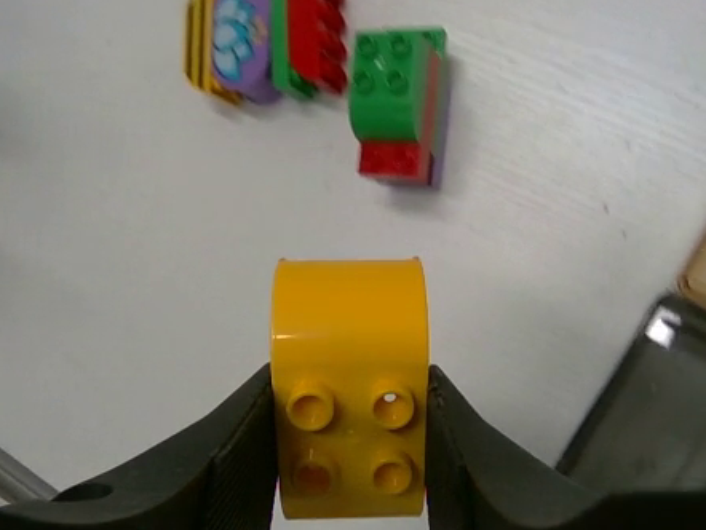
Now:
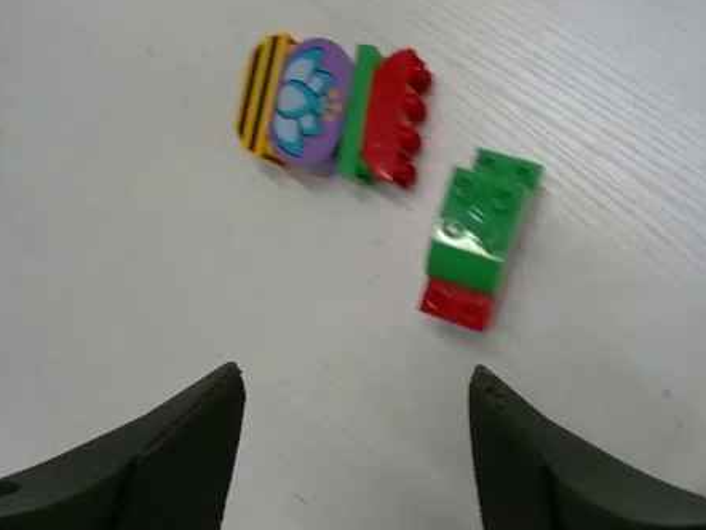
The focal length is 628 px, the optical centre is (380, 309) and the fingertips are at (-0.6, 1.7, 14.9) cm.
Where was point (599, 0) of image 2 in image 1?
out of view
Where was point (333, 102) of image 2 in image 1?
[259, 28]
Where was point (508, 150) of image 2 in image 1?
[413, 27]
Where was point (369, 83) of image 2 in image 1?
[285, 3]
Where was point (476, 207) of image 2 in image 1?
[378, 58]
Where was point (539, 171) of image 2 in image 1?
[441, 35]
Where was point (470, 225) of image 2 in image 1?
[376, 76]
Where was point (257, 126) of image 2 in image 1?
[202, 66]
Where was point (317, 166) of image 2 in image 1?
[256, 85]
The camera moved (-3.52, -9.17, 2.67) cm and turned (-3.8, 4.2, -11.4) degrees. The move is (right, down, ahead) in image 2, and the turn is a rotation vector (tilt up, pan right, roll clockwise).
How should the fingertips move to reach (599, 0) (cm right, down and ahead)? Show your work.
Same point in image 1: out of view, so can't triangulate
Estimated depth ≈ 29.8 cm
Right of the camera ≈ 10.5 cm
Down from the camera ≈ -14.8 cm
From the fingertips = (right, down, depth) − fingertips = (10.5, -14.8, 29.8) − (-0.6, 1.7, 14.9) = (11.1, -16.5, 14.9) cm
Between the fingers? no
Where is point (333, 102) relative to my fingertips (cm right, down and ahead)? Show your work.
Same point in image 1: (259, 28)
Lens distortion: small
Without the rotation = (259, 28) rotated by (3.8, -4.2, 11.4) degrees = (271, -52)
Disparity in y = -52 − 102 = -154 px
Pixels from centre = -52 − 309 = -361 px
Depth = (focal length × move down − pixels from centre × move ahead) / disparity = (628 × (-9.17) − (-361) × 2.67) / (-154) = (-5758.76 − (-963.87)) / (-154) = -4794.89 / (-154) = 31.1 cm
Right of the camera = (x − centre x) × depth / focal length = (333 − 380) × 31.1 / 628 = -2.3 cm
Down from the camera = (y − centre y) × depth / focal length = (102 − 309) × 31.1 / 628 = -10.3 cm
From the fingertips = (right, down, depth) − fingertips = (-2.3, -10.3, 31.1) − (-0.6, 1.7, 14.9) = (-1.7, -12.0, 16.2) cm
Between the fingers? no
